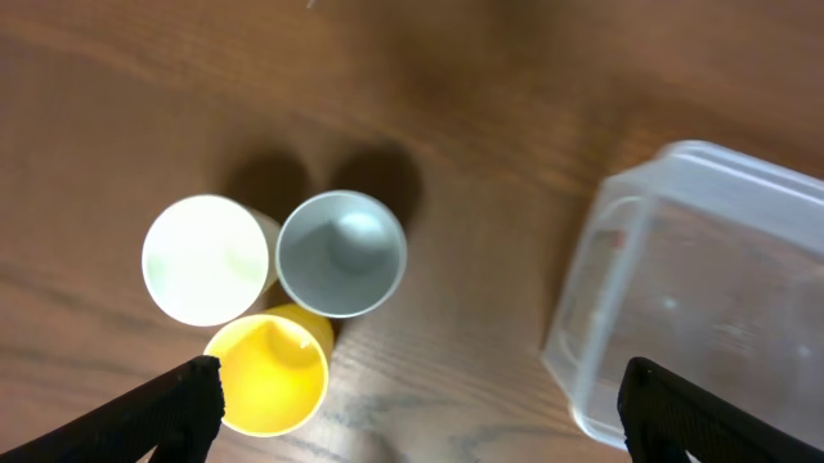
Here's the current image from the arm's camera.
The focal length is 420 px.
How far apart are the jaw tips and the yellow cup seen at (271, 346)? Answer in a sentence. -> Measured from the fingertips, the yellow cup seen at (271, 346) is 10.7 inches away.
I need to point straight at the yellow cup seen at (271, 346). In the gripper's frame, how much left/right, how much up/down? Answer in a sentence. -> The in-plane displacement from the gripper axis to the yellow cup seen at (271, 346) amounts to 4.5 inches left and 6.2 inches down.
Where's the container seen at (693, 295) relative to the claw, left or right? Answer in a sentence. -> The lateral correction needed for the container seen at (693, 295) is to the right.
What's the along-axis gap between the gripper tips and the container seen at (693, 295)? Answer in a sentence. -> Moving straight along its axis, the tool tip reaches the level of the container seen at (693, 295) after 8.3 inches.
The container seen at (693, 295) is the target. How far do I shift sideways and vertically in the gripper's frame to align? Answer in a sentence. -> Aligning the claw with the container seen at (693, 295) in the tool frame takes 9.0 inches right and 4.8 inches down.
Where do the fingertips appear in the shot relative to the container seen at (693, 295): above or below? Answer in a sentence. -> In the shot, the fingertips are below the container seen at (693, 295).
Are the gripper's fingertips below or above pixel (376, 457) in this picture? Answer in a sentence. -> In the picture, the gripper's fingertips are above pixel (376, 457).
